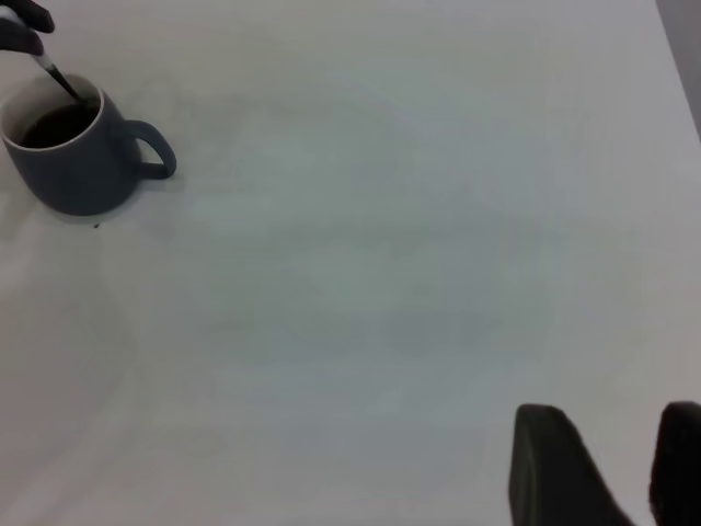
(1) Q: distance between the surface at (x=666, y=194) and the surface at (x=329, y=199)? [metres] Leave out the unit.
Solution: 0.285
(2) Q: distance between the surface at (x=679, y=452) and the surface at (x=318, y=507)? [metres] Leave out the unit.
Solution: 0.358
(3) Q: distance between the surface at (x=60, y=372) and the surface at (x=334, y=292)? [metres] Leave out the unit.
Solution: 0.212
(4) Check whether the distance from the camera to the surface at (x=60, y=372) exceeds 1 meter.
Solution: no
